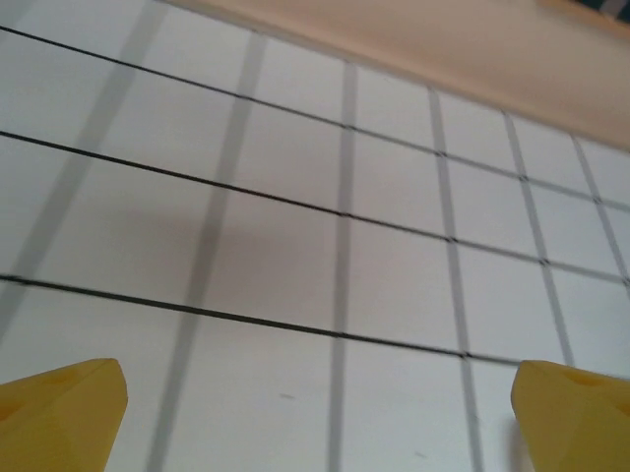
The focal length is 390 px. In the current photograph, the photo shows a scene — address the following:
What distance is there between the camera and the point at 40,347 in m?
0.214

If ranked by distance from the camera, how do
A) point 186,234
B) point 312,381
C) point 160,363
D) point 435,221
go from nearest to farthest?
point 160,363 < point 312,381 < point 186,234 < point 435,221

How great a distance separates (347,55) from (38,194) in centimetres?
33.0

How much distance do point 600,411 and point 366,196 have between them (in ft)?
0.905

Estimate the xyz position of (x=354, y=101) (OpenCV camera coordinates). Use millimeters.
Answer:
(42, -137, 390)

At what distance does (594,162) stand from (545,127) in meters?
0.071

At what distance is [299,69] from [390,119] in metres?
0.104

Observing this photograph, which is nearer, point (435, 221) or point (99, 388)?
point (99, 388)

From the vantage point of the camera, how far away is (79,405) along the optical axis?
0.077 metres

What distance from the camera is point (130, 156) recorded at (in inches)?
11.30

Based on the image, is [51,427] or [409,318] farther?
[409,318]

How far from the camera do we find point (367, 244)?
31.2 centimetres

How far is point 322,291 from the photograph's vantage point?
0.281 metres

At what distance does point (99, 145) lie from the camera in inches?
11.19

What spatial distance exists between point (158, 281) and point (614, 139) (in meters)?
0.586

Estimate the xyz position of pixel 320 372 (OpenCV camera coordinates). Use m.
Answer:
(0.005, 0.087, 0.253)

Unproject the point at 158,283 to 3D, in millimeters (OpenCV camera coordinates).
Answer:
(-99, 29, 250)

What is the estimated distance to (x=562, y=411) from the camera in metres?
0.077

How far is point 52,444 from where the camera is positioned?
7.0 centimetres

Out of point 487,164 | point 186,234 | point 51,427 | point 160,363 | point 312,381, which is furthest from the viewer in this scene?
point 487,164

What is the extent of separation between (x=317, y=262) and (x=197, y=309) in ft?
0.303

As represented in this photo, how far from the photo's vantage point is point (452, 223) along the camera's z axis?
0.350 metres
